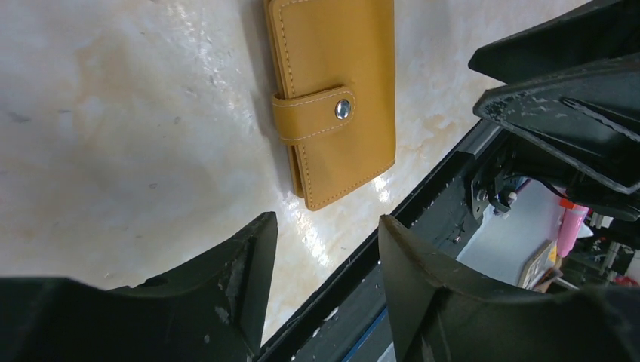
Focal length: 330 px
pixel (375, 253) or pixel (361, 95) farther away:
Pixel (375, 253)
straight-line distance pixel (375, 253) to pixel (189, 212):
168 mm
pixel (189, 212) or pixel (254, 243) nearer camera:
Pixel (254, 243)
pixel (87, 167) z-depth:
115 mm
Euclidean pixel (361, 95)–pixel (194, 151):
87 mm
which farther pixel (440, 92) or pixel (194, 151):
Pixel (440, 92)
